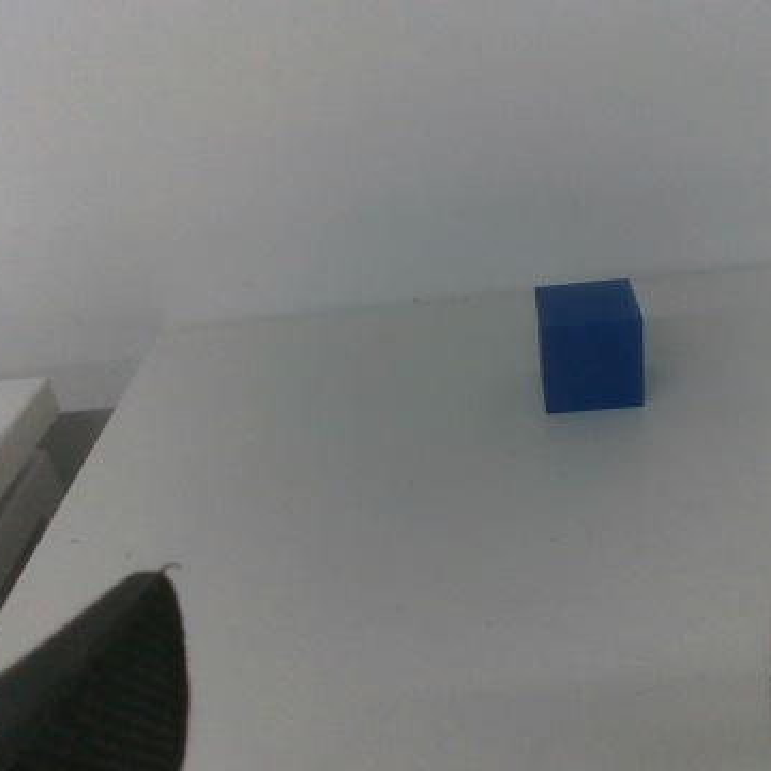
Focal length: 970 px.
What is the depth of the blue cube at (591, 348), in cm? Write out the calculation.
Real span ~ 6.7 cm
Edge pixels: (587, 283), (596, 409)
Span in pixels = sqrt((596 - 587)**2 + (409 - 283)**2) = 126 px
Distance = focal length * real span / span in pixels = 970 * 6.7 / 126 = 51.6 cm
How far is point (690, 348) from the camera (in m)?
0.561
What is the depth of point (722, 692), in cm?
34.5
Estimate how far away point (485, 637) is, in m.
0.382
